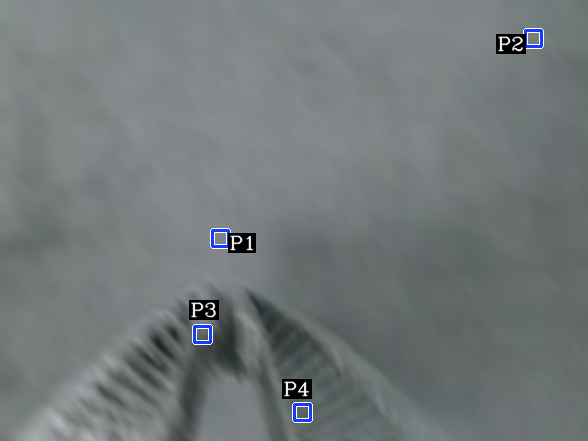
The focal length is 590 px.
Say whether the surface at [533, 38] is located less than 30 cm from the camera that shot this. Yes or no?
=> yes
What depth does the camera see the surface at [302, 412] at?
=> 9.3 cm
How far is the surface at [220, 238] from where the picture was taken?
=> 15.0 cm
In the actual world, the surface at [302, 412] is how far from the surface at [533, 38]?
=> 11.5 cm
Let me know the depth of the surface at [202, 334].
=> 11.3 cm
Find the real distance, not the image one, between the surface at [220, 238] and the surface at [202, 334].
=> 4.0 cm
